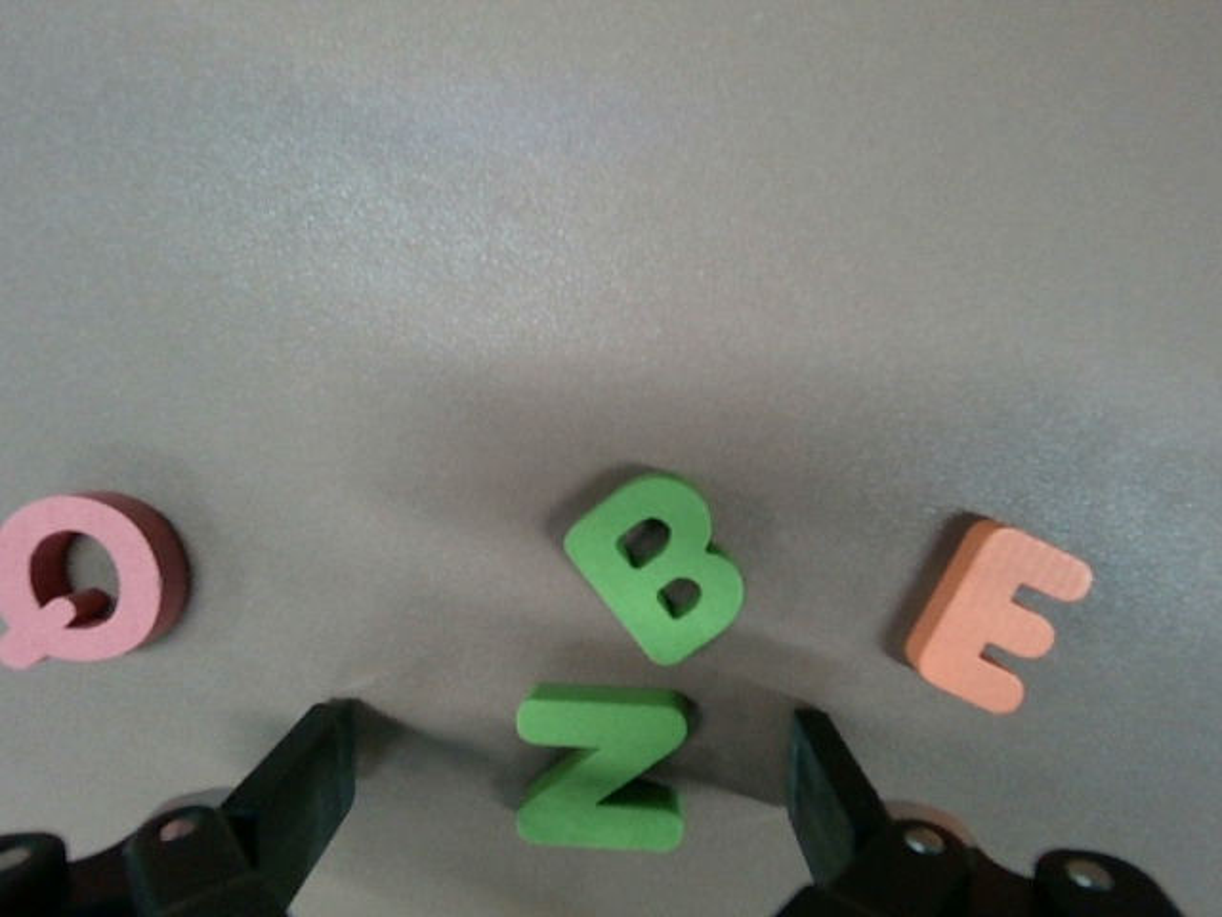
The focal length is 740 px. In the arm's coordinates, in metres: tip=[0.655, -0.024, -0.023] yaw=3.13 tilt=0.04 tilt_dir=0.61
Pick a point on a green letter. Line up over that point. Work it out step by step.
Green letter: at (604, 768)
Going straight down, the gripper lands at: (570, 746)
Error right in the picture ≈ 0.009 m
Error up in the picture ≈ 0.009 m, after correcting for the viewing angle (in raw pixels, the point is below the landing spot)
Picture right, in the arm's axes = (cos(yaw), sin(yaw)) = (cos(3.13), sin(3.13)) = (-1.000, 0.012)
Picture up, in the arm's axes = (-sin(yaw), cos(yaw)) = (-0.012, -1.000)
Move = error right * picture right + error up * picture up = 0.009 * (-1.000, 0.012) + 0.009 * (-0.012, -1.000) = (-0.009, -0.009) m
New position = tip + move = (0.655, -0.024) + (-0.009, -0.009) = (0.646, -0.033) m
Distance to move = sqrt((-0.009)^2 + (-0.009)^2) = 0.013 m
Already lined up (within 0.02 m)? 0.013 < 0.02, so yes
